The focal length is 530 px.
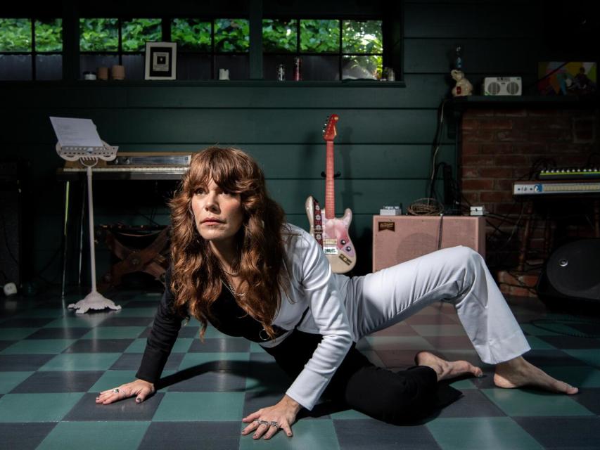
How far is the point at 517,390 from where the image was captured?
1636mm

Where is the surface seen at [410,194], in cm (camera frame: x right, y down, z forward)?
(85, -24, 410)

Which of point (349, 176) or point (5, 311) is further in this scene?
point (349, 176)

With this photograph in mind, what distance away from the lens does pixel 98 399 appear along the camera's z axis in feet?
5.00

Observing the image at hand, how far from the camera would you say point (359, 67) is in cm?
425

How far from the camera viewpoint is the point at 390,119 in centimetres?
408

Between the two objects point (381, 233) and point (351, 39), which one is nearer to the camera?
point (381, 233)

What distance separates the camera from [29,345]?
220 centimetres

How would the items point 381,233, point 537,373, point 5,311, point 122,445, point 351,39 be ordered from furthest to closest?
point 351,39 → point 381,233 → point 5,311 → point 537,373 → point 122,445

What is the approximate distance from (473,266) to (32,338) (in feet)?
6.28

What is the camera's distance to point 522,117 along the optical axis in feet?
13.1

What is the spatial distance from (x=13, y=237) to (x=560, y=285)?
344cm

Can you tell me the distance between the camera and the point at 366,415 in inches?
57.4

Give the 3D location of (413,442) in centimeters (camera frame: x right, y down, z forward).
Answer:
(27, 53, 128)

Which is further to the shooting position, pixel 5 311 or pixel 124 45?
pixel 124 45

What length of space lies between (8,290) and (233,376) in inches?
95.5

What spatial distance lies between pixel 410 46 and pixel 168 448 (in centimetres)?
359

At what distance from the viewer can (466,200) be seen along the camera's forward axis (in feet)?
13.0

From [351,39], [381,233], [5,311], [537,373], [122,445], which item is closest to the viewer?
[122,445]

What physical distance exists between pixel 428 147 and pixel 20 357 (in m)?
3.13

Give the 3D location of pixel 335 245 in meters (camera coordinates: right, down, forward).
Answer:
(0.25, 0.15, 3.71)

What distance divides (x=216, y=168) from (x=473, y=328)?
2.84 ft

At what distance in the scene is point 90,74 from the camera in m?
3.93
